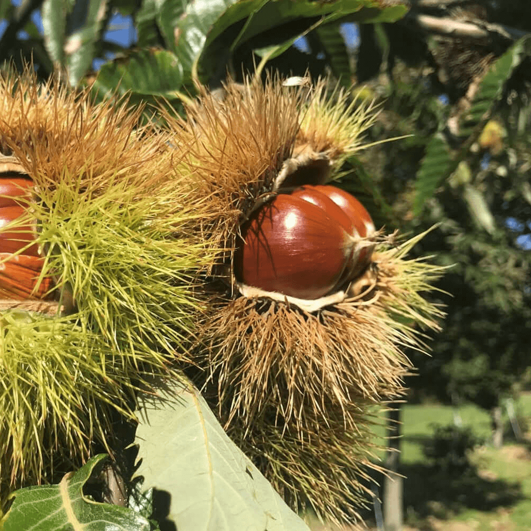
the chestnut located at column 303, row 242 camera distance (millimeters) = 197
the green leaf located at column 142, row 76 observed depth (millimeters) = 240
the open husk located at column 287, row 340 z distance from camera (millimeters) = 191
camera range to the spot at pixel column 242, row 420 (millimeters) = 203
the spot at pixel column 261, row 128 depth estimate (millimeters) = 198
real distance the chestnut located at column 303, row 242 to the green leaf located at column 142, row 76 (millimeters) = 77
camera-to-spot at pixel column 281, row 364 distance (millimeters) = 192
